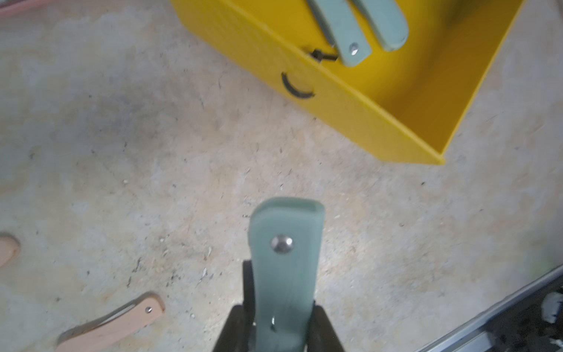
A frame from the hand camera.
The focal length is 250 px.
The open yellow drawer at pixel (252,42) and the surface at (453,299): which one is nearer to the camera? The open yellow drawer at pixel (252,42)
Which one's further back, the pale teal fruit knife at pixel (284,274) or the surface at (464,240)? The surface at (464,240)
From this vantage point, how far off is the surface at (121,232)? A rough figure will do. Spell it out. Nine inches
